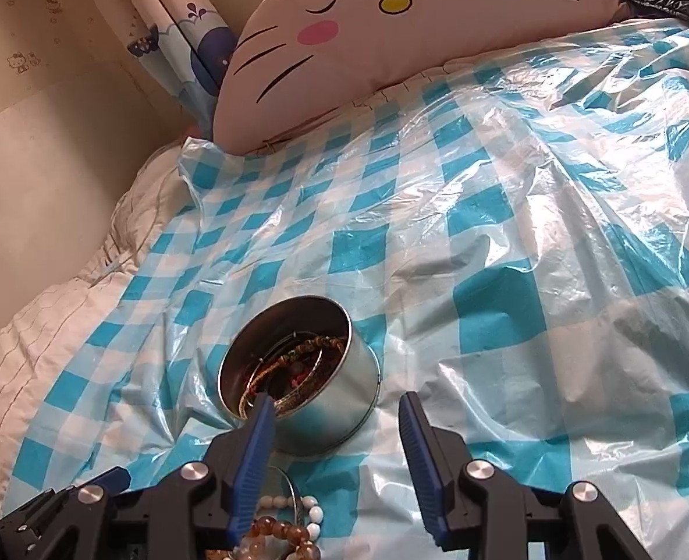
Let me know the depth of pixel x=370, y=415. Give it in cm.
21.0 cm
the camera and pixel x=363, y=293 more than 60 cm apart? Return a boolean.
False
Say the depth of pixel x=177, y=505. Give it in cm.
5.8 cm
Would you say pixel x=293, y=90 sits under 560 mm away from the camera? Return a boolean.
False
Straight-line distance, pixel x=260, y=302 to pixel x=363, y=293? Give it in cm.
10.3 cm
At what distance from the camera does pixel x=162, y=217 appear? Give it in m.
0.702 m
